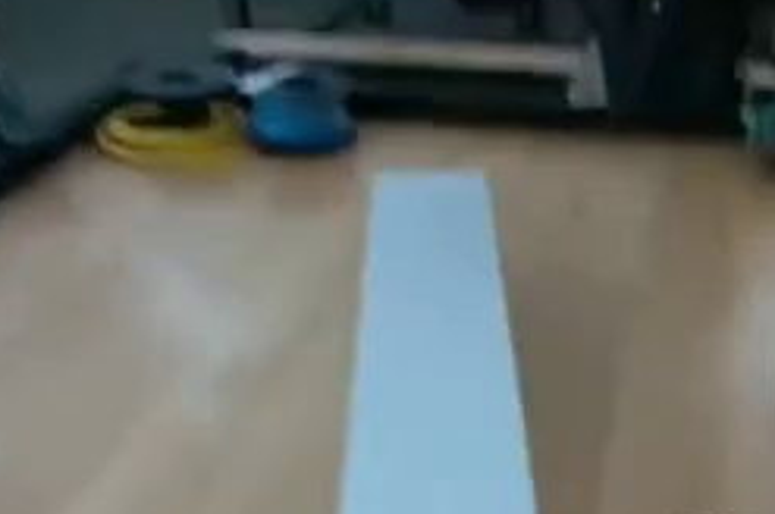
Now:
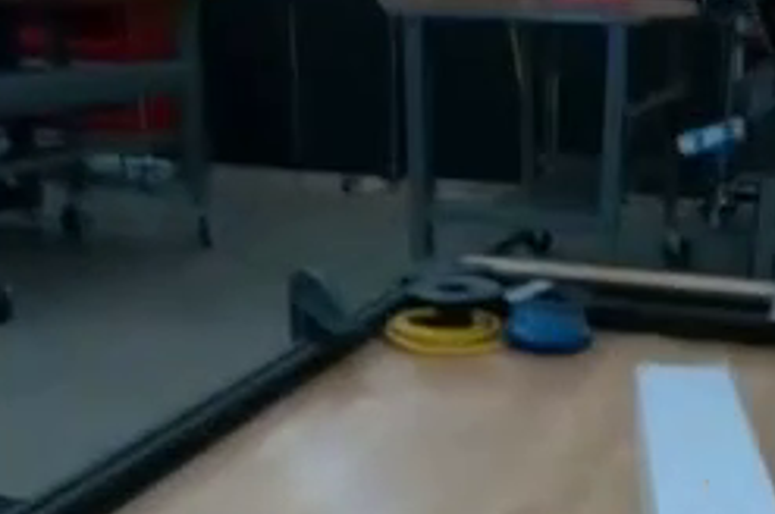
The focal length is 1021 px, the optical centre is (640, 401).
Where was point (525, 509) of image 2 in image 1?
[234, 362]
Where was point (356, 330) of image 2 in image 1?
[47, 138]
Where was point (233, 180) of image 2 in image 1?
out of view
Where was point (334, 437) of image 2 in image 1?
[4, 280]
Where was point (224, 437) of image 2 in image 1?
out of view
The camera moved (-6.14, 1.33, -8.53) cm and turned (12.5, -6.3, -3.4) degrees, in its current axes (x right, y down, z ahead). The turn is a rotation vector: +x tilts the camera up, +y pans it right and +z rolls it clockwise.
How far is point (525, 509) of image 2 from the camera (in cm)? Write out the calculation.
In image 1: (234, 362)
Lens distortion: small
With the camera's turn undone = (234, 362) rotated by (-12.5, 6.3, 3.4) degrees = (351, 564)
Parallax in x = 351 − 525 = -174 px
Pixels from centre = 351 − 640 = -289 px
Depth = (focal length × move right − pixels from centre × move ahead) / parallax = (1021 × (-6.14) − (-289) × (-8.53)) / (-174) = (-6268.94 − 2465.17) / (-174) = -8734.11 / (-174) = 50.2 cm
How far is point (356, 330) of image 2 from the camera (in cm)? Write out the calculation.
In image 1: (47, 138)
Lens distortion: small
With the camera's turn undone = (47, 138) rotated by (-12.5, 6.3, 3.4) degrees = (214, 346)
Parallax in x = 214 − 356 = -142 px
Pixels from centre = 214 − 640 = -426 px
Depth = (focal length × move right − pixels from centre × move ahead) / parallax = (1021 × (-6.14) − (-426) × (-8.53)) / (-142) = (-6268.94 − 3633.78) / (-142) = -9902.72 / (-142) = 69.7 cm
